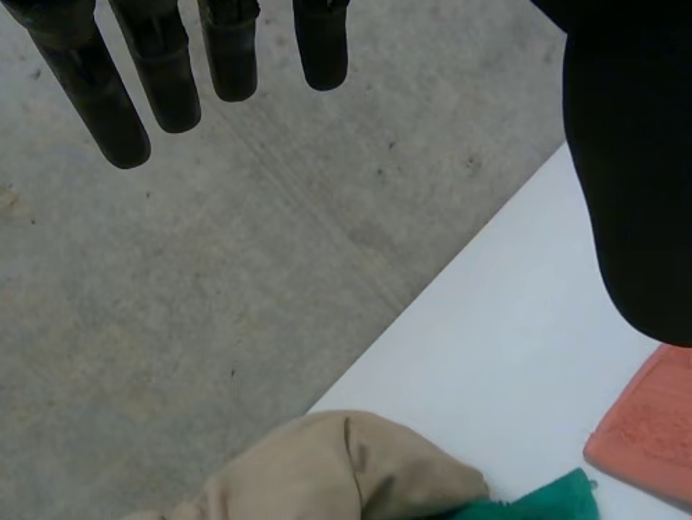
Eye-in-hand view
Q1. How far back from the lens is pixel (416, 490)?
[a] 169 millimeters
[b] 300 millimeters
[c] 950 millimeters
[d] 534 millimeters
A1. b

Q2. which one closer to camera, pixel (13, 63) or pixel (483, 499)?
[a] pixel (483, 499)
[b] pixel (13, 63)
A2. a

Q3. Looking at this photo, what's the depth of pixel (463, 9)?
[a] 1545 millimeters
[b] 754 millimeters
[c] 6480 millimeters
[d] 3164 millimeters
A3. b

